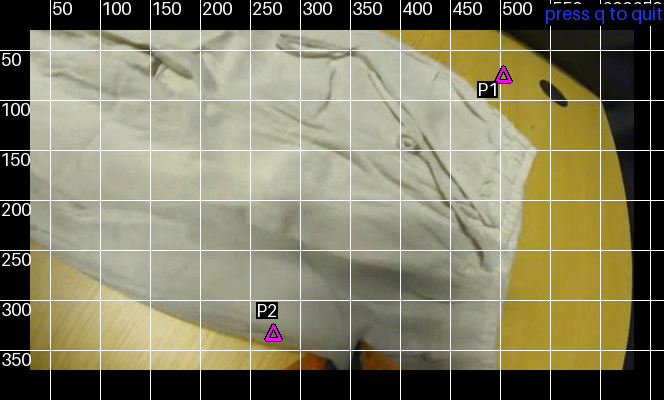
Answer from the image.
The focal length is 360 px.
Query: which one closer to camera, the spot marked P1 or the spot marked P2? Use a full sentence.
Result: Looking at the spot marked P1 and the spot marked P2, what sits nearer the lens is the spot marked P2.
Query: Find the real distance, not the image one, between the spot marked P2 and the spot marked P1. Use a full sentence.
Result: The vector from the spot marked P2 to the spot marked P1 has a length of 464 mm.
